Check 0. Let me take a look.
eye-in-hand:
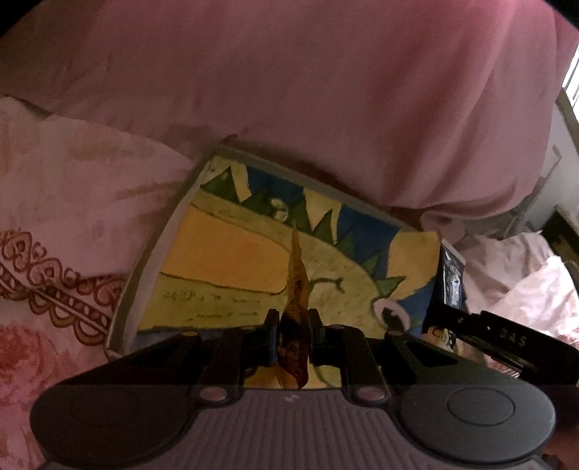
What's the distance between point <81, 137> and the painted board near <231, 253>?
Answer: About 21.7 centimeters.
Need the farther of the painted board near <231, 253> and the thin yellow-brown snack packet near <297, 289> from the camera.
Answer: The painted board.
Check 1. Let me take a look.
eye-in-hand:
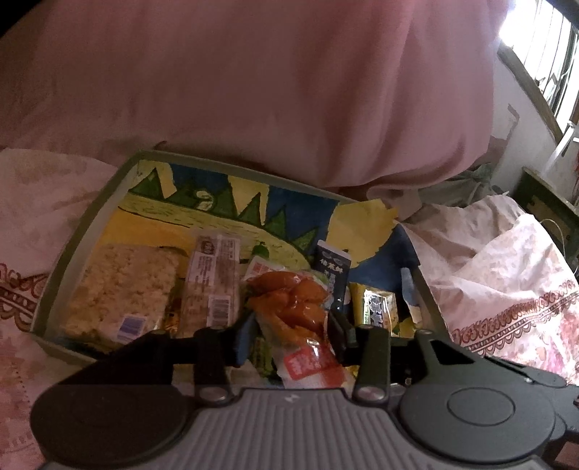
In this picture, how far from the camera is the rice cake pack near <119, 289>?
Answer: About 15.3 centimeters.
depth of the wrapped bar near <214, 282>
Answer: About 18.0 centimeters.
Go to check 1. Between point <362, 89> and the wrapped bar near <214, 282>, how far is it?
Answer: About 33.7 centimeters.
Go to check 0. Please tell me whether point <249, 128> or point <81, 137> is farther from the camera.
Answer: Point <249, 128>.
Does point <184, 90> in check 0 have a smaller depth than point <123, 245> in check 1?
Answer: No.
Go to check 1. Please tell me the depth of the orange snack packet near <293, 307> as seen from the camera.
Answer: About 14.9 centimeters.
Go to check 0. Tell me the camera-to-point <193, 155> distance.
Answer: About 28.0 centimeters.
